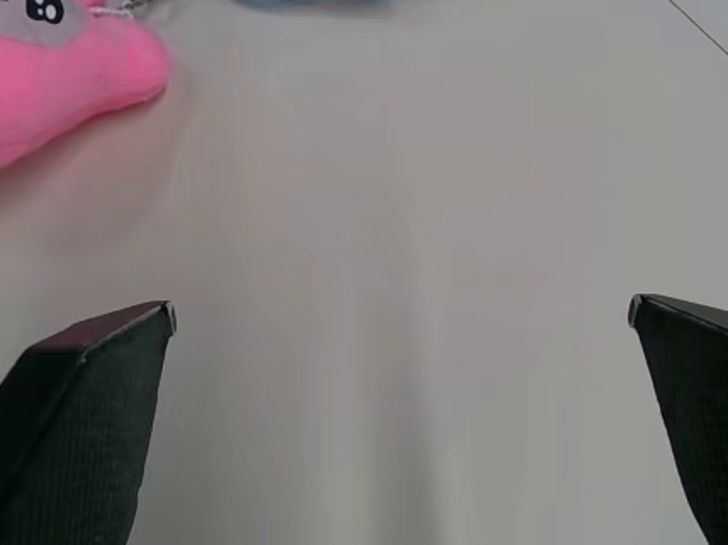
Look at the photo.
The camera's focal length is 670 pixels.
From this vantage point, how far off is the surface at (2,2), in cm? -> 17.0cm
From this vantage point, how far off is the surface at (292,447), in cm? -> 17.8cm
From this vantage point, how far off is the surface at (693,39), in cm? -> 28.3cm
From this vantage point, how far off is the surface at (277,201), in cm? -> 21.7cm
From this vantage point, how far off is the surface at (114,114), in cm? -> 22.4cm
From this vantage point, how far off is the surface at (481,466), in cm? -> 18.2cm
